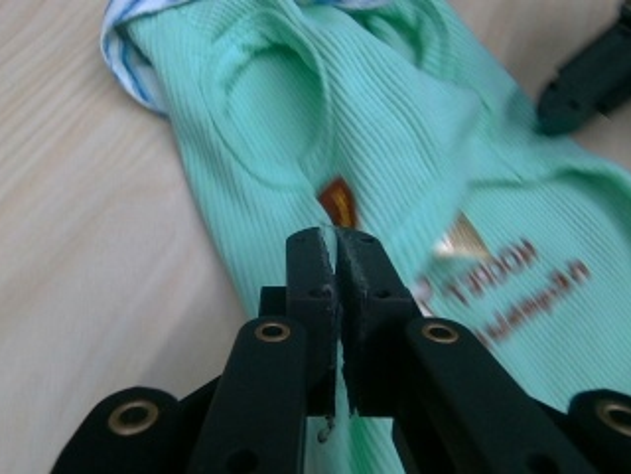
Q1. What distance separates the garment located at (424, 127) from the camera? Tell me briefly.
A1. Estimated at 148 mm.

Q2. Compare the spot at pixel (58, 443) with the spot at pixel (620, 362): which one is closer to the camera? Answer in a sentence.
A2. That's the spot at pixel (58, 443).

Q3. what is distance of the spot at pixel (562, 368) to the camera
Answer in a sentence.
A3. It's about 155 mm away.

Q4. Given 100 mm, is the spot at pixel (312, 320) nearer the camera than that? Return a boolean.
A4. True

